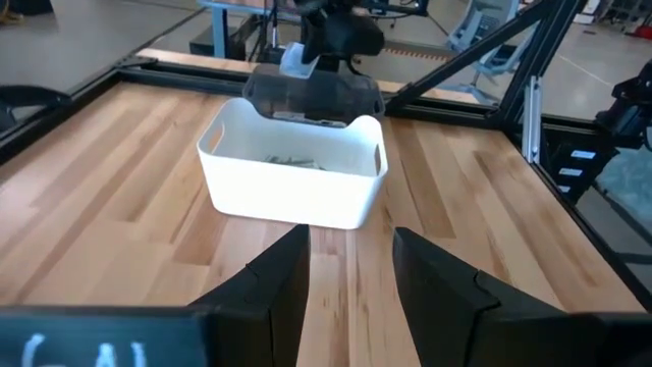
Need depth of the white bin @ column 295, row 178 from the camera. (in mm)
Roughly 319 mm.
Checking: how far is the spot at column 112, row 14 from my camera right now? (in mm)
Estimated at 3186 mm.
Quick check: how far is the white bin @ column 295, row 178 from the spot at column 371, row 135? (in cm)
Best guess: 14 cm.
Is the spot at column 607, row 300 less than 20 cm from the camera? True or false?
false
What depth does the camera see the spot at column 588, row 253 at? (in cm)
Roughly 40 cm from the viewpoint.
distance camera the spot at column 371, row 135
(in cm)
Close to 41 cm.
